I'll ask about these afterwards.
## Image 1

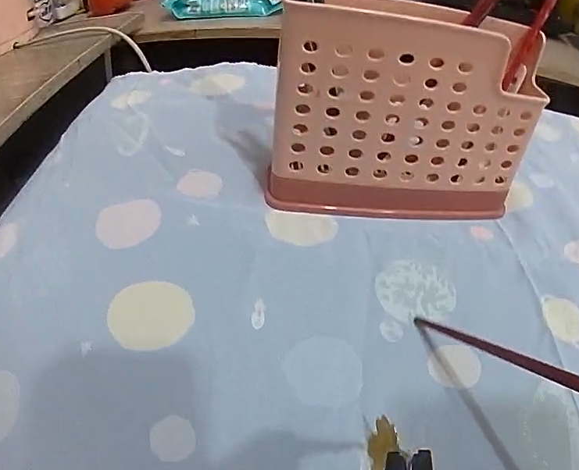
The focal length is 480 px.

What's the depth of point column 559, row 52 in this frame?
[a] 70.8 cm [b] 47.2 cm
[a] 70.8 cm
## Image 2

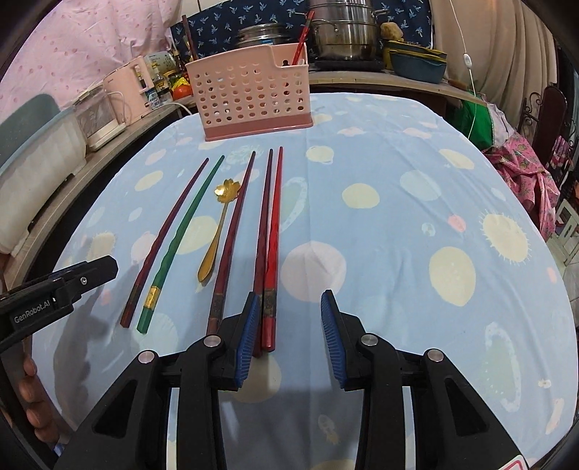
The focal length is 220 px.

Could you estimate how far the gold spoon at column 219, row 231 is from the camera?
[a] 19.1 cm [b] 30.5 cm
[a] 19.1 cm
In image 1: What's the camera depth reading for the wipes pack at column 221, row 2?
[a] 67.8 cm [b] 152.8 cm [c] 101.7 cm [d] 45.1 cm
[a] 67.8 cm
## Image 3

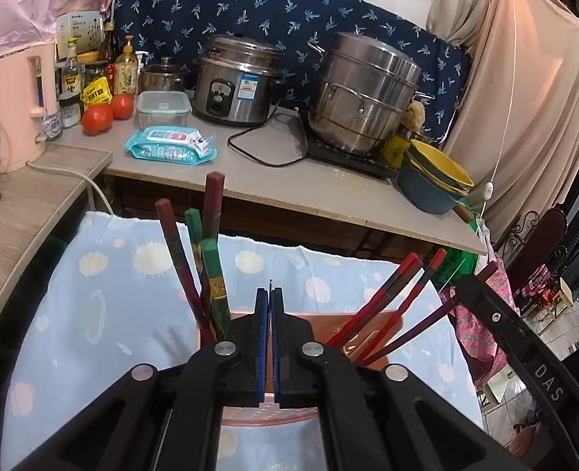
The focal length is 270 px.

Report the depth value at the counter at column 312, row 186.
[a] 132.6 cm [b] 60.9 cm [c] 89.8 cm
[b] 60.9 cm
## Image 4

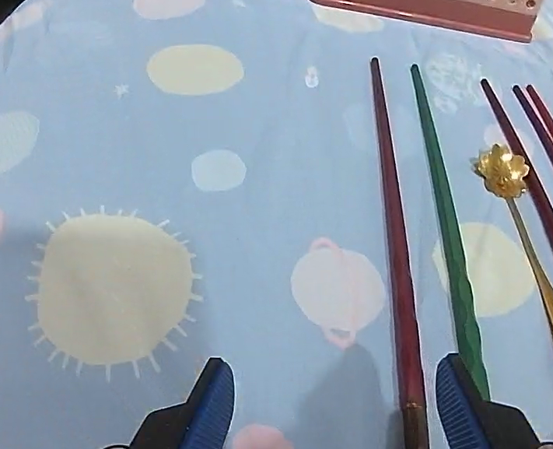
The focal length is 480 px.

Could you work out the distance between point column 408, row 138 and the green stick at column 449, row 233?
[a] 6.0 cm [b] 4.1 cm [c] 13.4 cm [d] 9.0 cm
[a] 6.0 cm
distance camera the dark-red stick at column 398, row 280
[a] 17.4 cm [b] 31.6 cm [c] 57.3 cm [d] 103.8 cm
[a] 17.4 cm
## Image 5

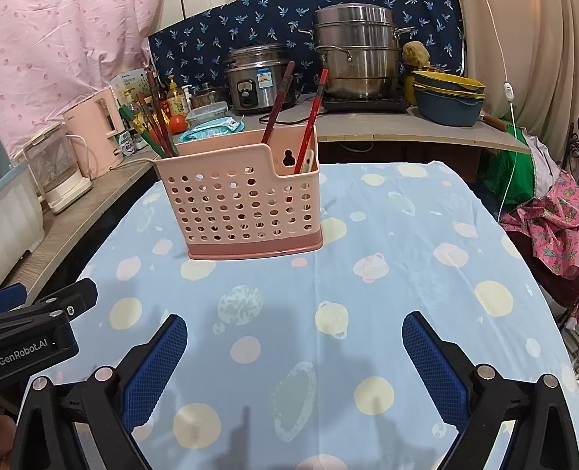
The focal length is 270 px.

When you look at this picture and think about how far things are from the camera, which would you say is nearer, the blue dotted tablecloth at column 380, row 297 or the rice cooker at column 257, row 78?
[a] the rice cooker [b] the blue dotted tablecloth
[b] the blue dotted tablecloth
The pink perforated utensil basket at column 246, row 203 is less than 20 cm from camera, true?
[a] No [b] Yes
[a] No
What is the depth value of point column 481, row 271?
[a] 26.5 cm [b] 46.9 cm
[a] 26.5 cm
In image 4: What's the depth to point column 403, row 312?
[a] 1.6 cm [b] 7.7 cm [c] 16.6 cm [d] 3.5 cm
[c] 16.6 cm
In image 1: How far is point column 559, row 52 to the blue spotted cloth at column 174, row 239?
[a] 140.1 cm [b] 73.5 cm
[b] 73.5 cm
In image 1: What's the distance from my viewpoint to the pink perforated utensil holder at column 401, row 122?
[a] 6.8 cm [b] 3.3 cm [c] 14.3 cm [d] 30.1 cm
[d] 30.1 cm
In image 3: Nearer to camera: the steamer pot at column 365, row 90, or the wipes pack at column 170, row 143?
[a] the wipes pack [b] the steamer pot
[a] the wipes pack
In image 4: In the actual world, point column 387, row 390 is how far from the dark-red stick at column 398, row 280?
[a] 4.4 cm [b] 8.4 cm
[a] 4.4 cm
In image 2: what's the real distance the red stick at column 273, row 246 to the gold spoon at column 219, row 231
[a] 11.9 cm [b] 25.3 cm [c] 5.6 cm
[c] 5.6 cm
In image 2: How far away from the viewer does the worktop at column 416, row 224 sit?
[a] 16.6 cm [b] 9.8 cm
[a] 16.6 cm
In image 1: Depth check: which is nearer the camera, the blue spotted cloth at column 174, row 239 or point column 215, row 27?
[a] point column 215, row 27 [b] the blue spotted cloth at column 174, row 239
[b] the blue spotted cloth at column 174, row 239
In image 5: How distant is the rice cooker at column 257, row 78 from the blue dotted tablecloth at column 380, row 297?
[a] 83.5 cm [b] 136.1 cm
[a] 83.5 cm
